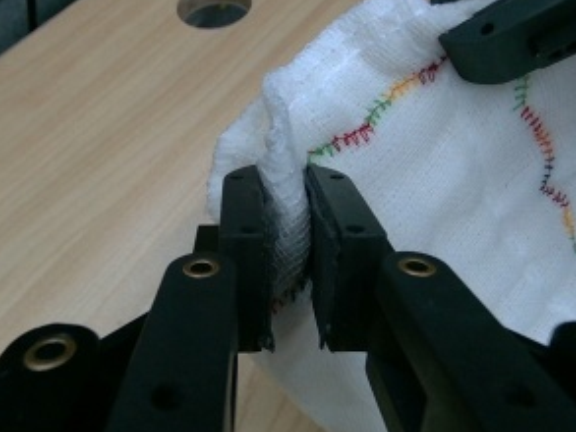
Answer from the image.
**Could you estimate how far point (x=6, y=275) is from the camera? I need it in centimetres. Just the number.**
18.6

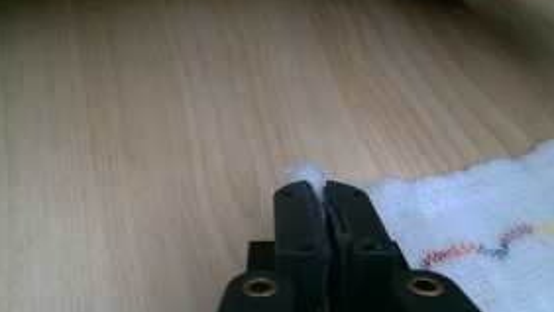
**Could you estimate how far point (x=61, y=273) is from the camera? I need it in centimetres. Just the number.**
11.5

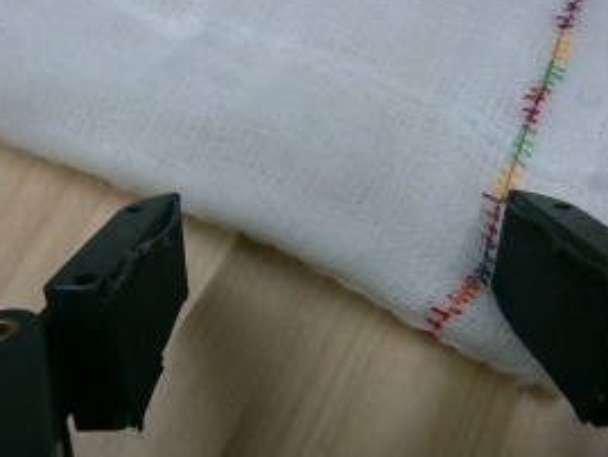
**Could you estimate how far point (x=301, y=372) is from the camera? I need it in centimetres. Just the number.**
10.2

